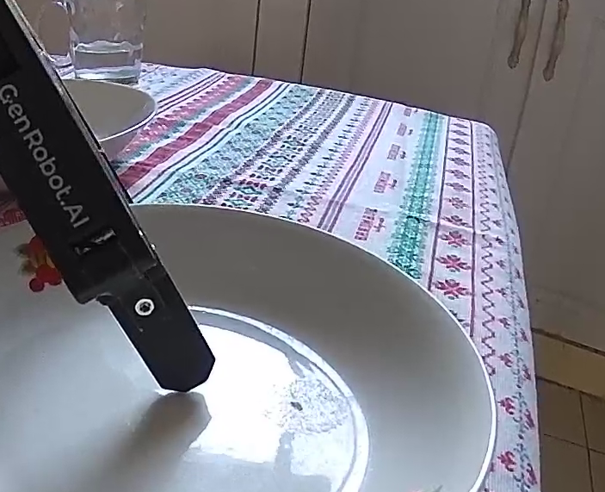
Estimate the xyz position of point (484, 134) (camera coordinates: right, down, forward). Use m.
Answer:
(0.166, -0.104, 0.560)

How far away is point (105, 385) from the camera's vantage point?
168mm

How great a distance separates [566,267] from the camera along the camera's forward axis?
111.7 cm

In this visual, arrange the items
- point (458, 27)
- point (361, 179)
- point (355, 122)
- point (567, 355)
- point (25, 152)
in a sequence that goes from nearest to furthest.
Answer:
point (25, 152) → point (361, 179) → point (355, 122) → point (458, 27) → point (567, 355)

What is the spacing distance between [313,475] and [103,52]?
48.4 centimetres

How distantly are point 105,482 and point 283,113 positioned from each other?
41.9 cm

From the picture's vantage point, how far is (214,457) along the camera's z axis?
15.3cm

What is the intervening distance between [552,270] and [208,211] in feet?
3.392

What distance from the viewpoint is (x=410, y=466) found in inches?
5.88

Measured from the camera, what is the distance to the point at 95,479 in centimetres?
14.1

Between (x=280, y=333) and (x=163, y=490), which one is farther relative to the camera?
(x=280, y=333)

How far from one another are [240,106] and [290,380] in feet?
1.258

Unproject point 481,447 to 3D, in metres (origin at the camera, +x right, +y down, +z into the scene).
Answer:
(0.042, 0.043, 0.136)

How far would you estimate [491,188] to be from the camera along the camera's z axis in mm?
434

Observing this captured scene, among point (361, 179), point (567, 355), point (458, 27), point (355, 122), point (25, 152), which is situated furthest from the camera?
point (567, 355)

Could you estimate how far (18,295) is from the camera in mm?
183

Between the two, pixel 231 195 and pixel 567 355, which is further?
pixel 567 355

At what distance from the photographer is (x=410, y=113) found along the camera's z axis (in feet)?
1.906

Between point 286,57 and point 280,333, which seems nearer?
point 280,333

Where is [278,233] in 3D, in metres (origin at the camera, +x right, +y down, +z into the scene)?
(-0.008, -0.004, 0.221)

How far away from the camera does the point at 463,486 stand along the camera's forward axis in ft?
0.415

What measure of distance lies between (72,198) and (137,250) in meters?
0.019

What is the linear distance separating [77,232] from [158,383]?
2.18 inches
